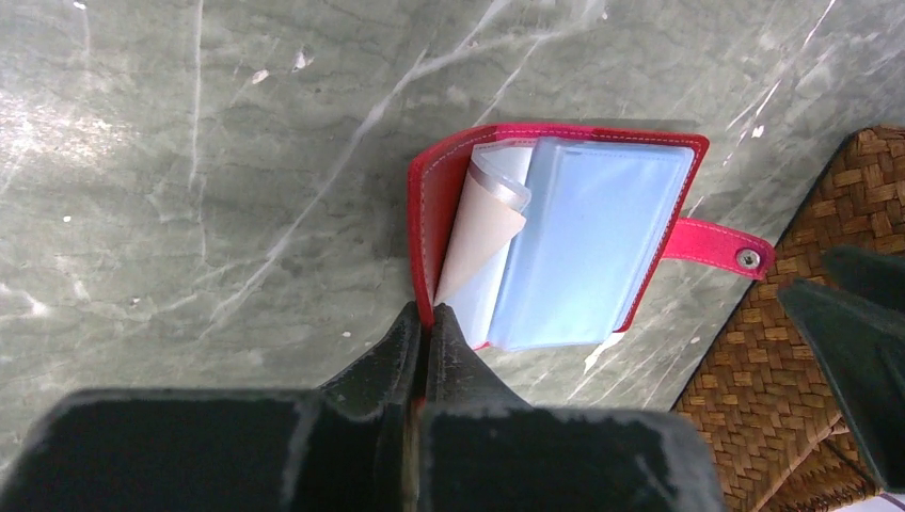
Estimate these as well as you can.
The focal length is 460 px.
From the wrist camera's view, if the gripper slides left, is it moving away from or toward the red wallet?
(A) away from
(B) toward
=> (A)
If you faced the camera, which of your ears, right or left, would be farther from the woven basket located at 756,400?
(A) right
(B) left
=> (A)
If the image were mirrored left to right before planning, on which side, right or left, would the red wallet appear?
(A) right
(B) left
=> (B)
